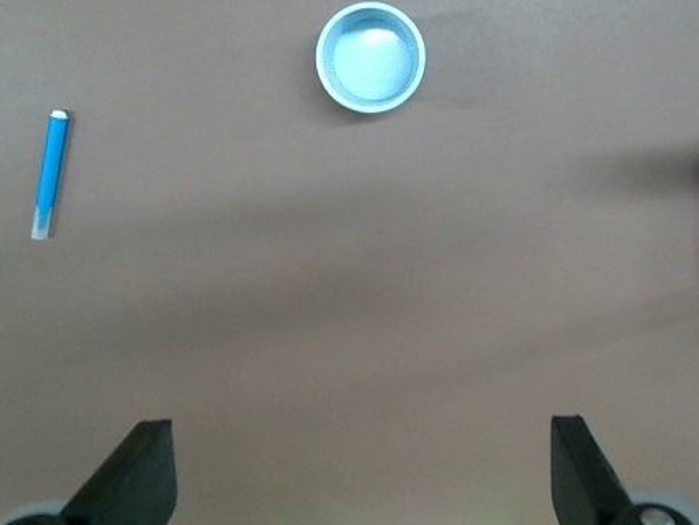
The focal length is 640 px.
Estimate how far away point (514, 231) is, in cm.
65.1
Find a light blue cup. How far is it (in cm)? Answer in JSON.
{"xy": [371, 45], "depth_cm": 60.7}
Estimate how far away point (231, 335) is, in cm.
67.3
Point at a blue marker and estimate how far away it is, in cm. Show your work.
Position in the image: (58, 120)
Opposite edges: (39, 238), (60, 111)
Size in the image = sqrt((60 - 39)^2 + (238 - 111)^2) = 129 px
Actual size: about 13.4 cm
Depth = focal length * actual size / size in the image = 640 * 13.4 / 129 = 66.5 cm
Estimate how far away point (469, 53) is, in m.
0.621
